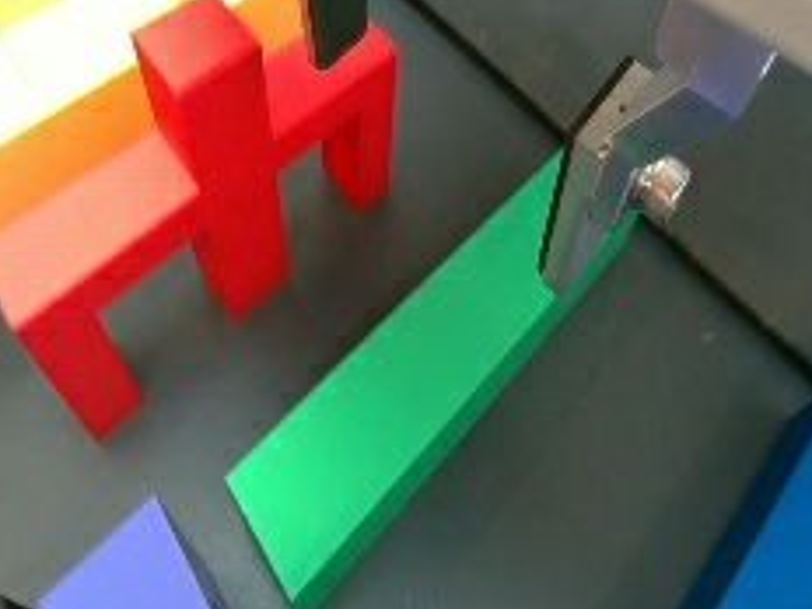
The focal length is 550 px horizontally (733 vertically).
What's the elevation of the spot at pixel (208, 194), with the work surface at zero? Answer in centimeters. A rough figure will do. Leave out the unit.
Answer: 6
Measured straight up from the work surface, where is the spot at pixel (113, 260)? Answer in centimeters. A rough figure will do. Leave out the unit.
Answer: 6
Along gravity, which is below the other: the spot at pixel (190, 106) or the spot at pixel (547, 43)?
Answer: spot at pixel (547, 43)
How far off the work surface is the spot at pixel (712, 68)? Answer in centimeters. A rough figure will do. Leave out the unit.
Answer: 16
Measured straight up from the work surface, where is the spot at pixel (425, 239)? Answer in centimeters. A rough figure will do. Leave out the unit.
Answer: 0
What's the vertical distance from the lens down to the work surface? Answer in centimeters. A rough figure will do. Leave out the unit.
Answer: 21
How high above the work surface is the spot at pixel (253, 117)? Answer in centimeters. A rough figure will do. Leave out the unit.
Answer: 8
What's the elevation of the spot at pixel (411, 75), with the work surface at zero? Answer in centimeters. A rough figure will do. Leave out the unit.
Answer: 0
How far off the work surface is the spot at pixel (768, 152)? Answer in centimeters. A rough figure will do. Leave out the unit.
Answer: 4
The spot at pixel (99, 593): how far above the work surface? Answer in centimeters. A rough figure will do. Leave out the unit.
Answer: 7
